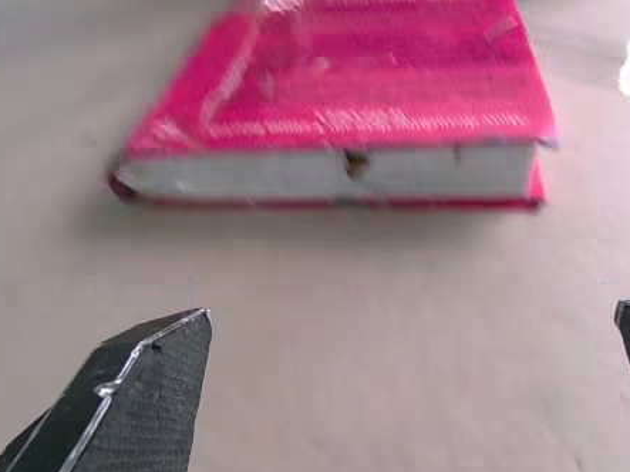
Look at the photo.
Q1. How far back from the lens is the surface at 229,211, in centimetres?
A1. About 20.4 cm from the camera.

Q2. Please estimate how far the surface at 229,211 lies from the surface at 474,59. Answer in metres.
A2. About 0.115 m.

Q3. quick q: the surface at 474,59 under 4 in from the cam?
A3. No

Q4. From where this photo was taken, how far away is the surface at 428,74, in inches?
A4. It's 8.5 in away.

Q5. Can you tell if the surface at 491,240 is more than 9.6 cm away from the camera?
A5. Yes

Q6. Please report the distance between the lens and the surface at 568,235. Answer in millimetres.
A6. Roughly 176 mm from the viewpoint.

